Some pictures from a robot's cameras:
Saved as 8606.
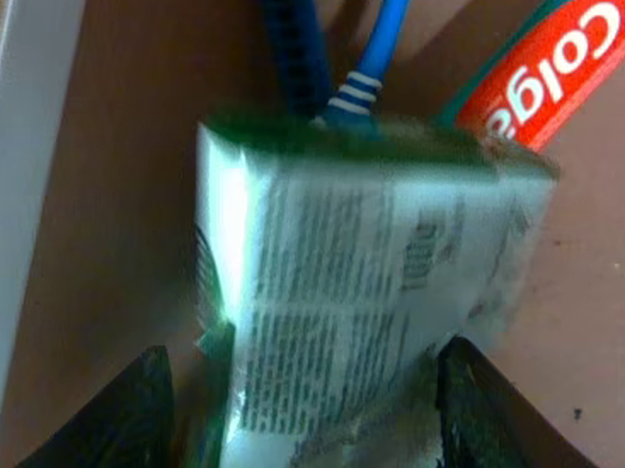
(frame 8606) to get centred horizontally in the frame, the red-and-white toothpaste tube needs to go left.
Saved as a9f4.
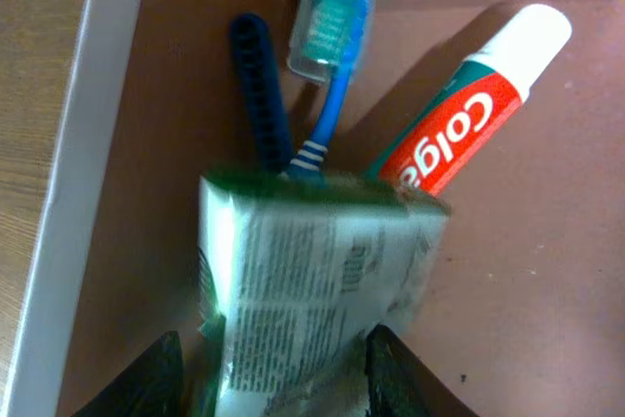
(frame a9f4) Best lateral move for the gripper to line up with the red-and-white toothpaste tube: right.
